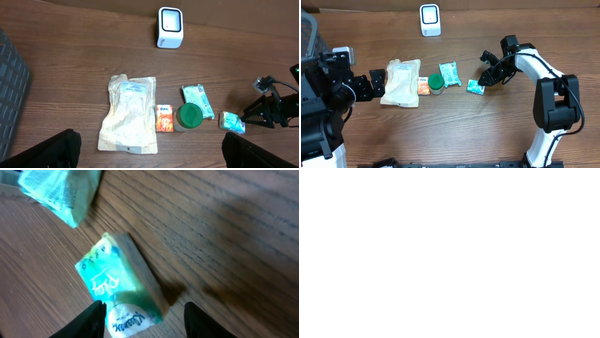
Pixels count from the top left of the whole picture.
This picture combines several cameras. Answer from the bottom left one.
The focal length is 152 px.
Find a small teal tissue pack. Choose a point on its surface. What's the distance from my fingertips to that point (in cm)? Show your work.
Where the fingertips would meet: pixel (147, 309), depth ≈ 9.5 cm
Small teal tissue pack: pixel (123, 288), depth ≈ 10.3 cm
Ahead = object depth − fingertip depth = 10.3 − 9.5 = 0.8 cm
Right of the fingertips ≈ -1.6 cm
Down from the fingertips ≈ -1.1 cm
Total distance = √(ahead² + right² + down²) = √(0.8² + (-1.6)² + (-1.1)²) = 2.1 cm
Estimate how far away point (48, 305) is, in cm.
20.8
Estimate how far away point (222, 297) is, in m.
0.104
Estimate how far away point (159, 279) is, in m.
0.125
